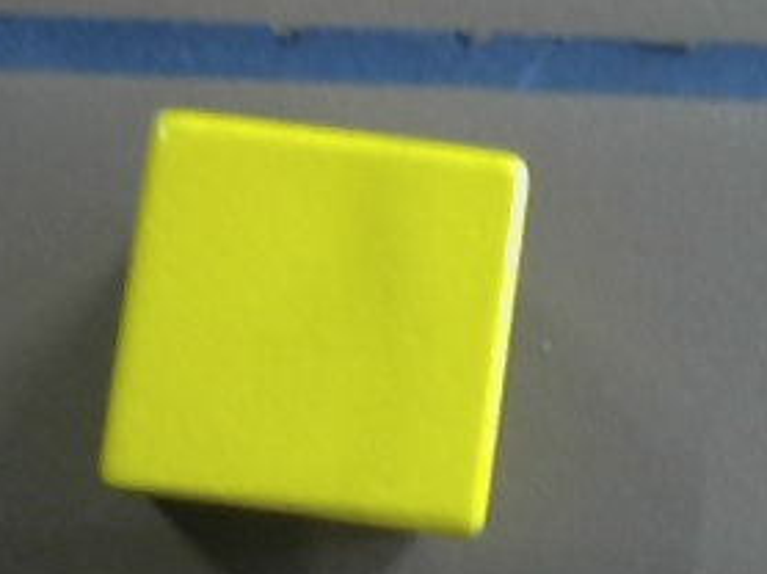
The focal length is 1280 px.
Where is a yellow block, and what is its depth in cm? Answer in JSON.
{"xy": [326, 274], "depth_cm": 16.3}
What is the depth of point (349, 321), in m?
0.162
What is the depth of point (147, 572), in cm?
21.0
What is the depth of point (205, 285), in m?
0.163
